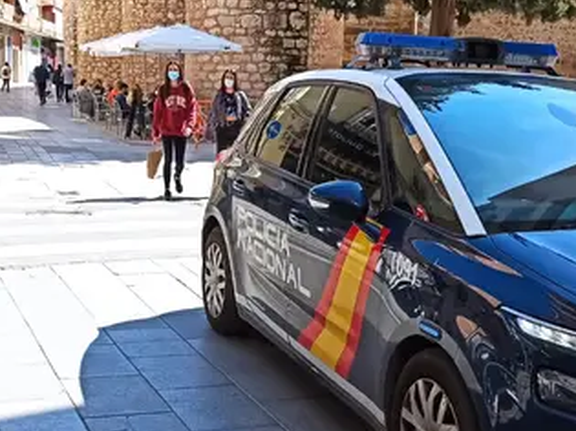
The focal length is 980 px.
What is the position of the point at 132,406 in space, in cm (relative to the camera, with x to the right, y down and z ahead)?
(-77, 95, 485)

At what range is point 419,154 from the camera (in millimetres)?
3940

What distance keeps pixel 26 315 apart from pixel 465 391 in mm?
4146

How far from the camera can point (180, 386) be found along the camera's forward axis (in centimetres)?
516

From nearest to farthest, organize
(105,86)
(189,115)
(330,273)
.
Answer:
(330,273) → (189,115) → (105,86)

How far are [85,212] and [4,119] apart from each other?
20109 millimetres

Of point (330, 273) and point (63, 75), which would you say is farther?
point (63, 75)

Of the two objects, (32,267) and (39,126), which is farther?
(39,126)

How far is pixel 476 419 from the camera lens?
10.5ft

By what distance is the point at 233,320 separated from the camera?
5982 mm

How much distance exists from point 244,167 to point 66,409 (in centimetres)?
174

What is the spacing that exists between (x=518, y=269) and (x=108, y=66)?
3962 centimetres

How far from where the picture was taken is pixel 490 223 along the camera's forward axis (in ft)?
11.5

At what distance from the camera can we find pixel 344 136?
4.62m

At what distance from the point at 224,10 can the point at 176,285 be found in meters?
21.0

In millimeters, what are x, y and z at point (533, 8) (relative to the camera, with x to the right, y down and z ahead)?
(4531, -3829, 18119)

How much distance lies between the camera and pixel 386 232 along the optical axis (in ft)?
12.7

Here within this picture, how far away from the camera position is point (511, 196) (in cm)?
368

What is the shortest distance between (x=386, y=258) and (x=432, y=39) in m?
2.36

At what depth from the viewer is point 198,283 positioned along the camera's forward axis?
25.4ft

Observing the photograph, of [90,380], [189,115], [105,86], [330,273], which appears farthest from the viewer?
[105,86]

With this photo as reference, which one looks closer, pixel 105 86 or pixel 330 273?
pixel 330 273

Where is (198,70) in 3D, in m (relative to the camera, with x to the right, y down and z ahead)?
(-2.52, -4.09, 28.05)
